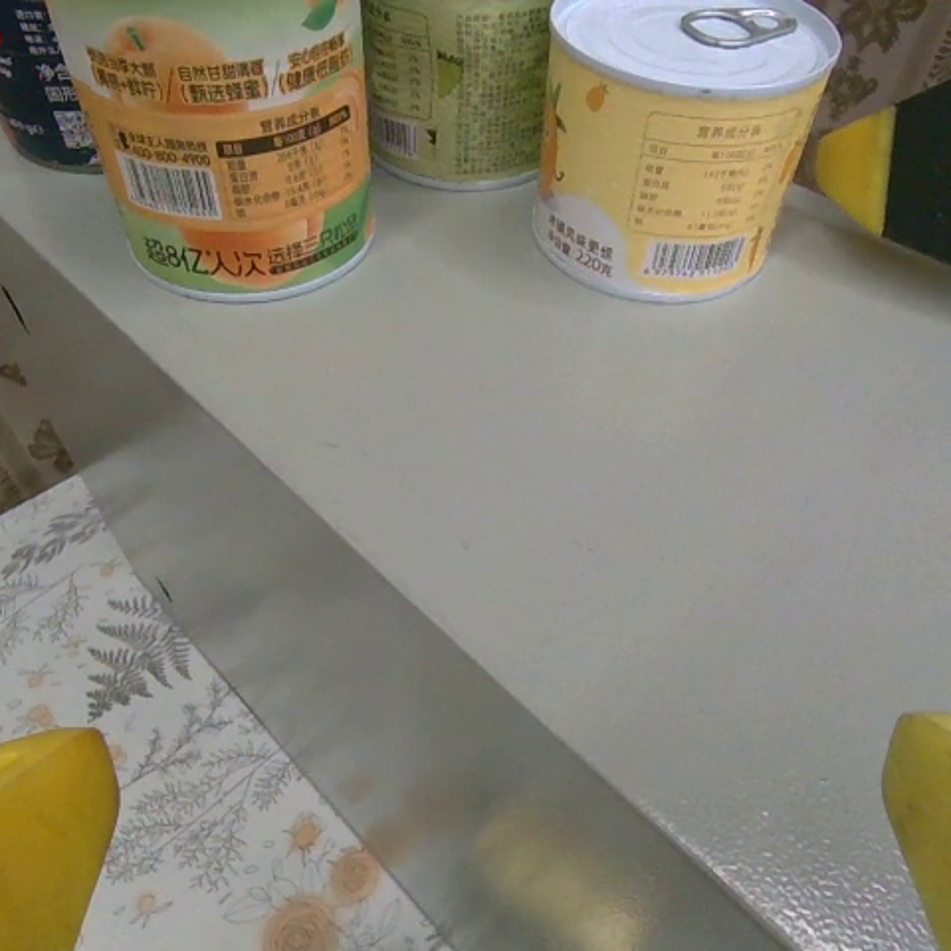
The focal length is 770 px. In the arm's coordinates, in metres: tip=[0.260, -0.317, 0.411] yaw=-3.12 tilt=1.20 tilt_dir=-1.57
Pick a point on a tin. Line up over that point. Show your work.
Tin: at (682, 100)
Where the gripper would land: (485, 868)
Error right in the picture ≈ 0.044 m
Error up in the picture ≈ 0.148 m
Picture right, in the arm's axes = (cos(yaw), sin(yaw)) = (cos(-3.12), sin(-3.12)) = (-1.000, -0.022)
Picture up, in the arm's axes = (-sin(yaw), cos(yaw)) = (0.022, -1.000)
Move = error right * picture right + error up * picture up = 0.044 * (-1.000, -0.022) + 0.148 * (0.022, -1.000) = (-0.041, -0.149) m
New position = tip + move = (0.260, -0.317) + (-0.041, -0.149) = (0.219, -0.466) m
Length of the move = sqrt((-0.041)^2 + (-0.149)^2) = 0.155 m
Already lined up (within 0.02 m)? 0.155 >= 0.02, so no
